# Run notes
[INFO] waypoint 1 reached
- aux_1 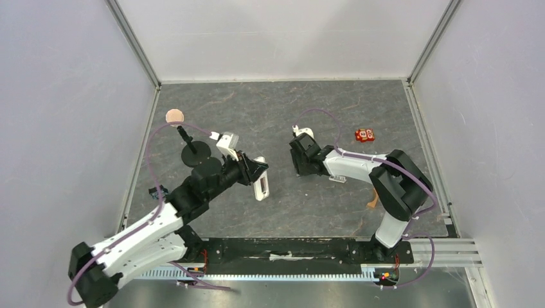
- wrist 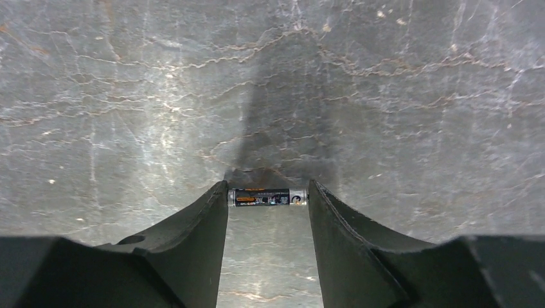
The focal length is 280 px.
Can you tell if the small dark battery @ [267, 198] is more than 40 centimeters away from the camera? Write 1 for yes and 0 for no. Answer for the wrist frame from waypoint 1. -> 0
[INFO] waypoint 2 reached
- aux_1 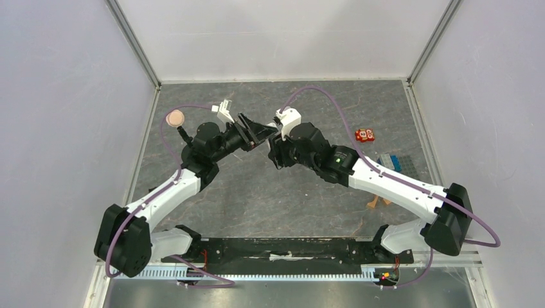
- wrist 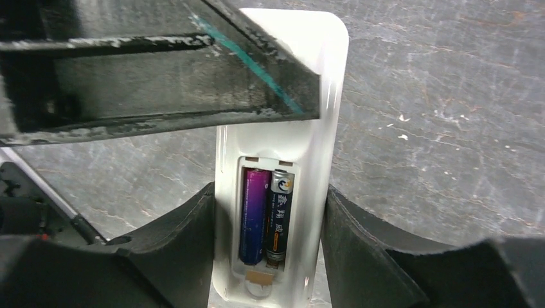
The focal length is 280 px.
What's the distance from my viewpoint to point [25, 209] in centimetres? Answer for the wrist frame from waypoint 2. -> About 37.1 centimeters
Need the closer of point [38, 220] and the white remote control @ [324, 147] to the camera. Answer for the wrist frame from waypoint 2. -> The white remote control @ [324, 147]
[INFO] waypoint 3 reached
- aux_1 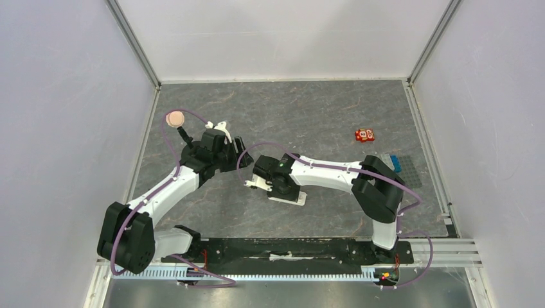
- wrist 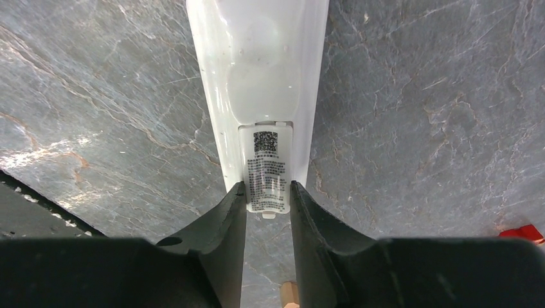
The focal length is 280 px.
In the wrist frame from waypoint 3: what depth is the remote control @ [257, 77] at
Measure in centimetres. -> About 10.5 centimeters
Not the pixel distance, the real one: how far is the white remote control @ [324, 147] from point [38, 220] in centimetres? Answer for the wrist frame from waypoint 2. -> About 44.7 centimeters
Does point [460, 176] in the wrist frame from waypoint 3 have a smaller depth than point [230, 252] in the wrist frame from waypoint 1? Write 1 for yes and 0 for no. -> 0
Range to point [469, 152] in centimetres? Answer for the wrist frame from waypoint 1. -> About 15.2 centimeters
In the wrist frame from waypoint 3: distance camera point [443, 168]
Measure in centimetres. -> About 21.2 centimeters
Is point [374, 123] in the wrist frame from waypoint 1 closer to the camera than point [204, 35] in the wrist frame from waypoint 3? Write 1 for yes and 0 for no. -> 0
